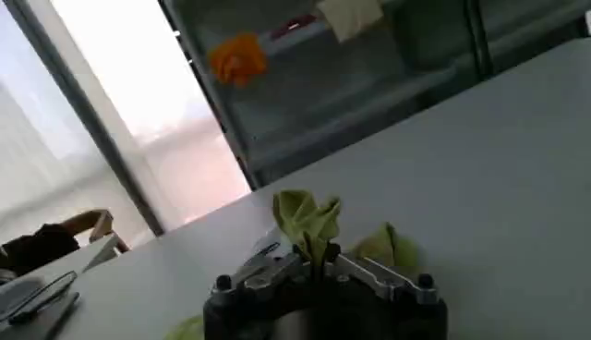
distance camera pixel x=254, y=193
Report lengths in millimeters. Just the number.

631

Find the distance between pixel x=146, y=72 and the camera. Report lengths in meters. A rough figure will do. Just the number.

1.57

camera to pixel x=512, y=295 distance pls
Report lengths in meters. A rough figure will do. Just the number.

0.21

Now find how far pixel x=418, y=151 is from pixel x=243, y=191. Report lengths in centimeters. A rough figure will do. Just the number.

141

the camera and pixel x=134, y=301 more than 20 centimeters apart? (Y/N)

Y

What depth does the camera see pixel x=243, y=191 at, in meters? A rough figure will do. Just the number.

1.79

